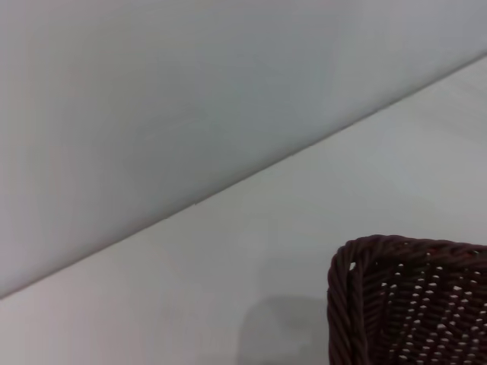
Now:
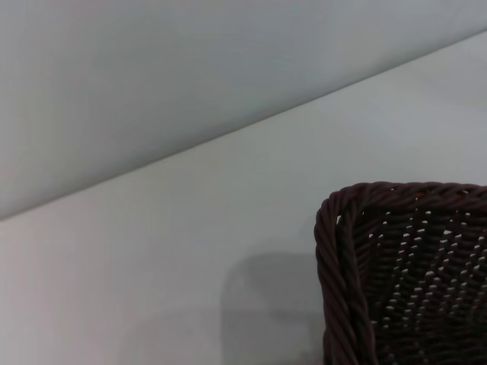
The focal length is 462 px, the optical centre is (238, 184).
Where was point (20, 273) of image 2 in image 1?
[59, 332]
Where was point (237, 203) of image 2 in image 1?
[255, 251]
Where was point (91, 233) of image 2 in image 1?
[121, 289]
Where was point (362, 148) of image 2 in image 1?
[369, 190]
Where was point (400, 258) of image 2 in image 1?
[412, 308]
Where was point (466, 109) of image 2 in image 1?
[465, 145]
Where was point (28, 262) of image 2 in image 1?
[66, 321]
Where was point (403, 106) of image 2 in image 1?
[405, 145]
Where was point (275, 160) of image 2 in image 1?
[287, 206]
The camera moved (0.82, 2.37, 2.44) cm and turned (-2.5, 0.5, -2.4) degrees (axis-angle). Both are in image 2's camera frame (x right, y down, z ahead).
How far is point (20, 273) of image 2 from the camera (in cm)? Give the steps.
Match in image 1: (59, 332)
Lens distortion: small
Corrected for the turn = (59, 332) rotated by (2.5, -0.5, 2.4) degrees = (51, 303)
Parallax in x = 51 − 20 = 31 px
Pixels from centre = 51 − 238 = -187 px
Depth = (focal length × move right − pixels from centre × move ahead) ÷ parallax = (462 × 0.82 − (-187) × 2.44) ÷ 31 = (378.84 − (-456.28)) ÷ 31 = 835.12 ÷ 31 = 26.9 cm
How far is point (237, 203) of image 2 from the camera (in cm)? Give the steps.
Match in image 1: (255, 251)
Lens distortion: small
Corrected for the turn = (255, 251) rotated by (2.5, -0.5, 2.4) degrees = (249, 231)
Parallax in y = 231 − 203 = 28 px
Pixels from centre = 231 − 184 = 47 px
Depth = (focal length × move down − pixels from centre × move ahead) ÷ parallax = (462 × 2.37 − 47 × 2.44) ÷ 28 = (1094.94 − 114.68) ÷ 28 = 980.26 ÷ 28 = 35.0 cm
